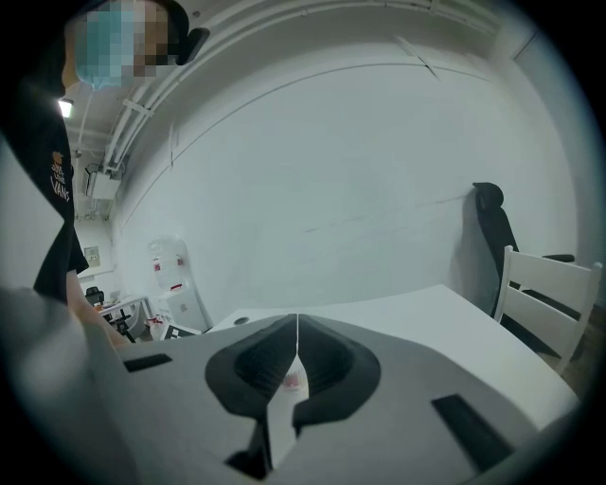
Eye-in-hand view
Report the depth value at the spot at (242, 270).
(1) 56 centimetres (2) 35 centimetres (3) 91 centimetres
3
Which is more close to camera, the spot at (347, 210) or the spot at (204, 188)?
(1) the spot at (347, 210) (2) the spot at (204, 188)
1
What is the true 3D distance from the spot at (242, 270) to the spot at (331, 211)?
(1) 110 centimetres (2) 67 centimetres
2
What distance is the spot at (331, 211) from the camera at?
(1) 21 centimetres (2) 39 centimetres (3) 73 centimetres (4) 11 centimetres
3
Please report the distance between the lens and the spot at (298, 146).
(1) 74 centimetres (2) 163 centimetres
1
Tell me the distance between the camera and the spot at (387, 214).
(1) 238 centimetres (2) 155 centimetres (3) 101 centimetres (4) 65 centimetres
4
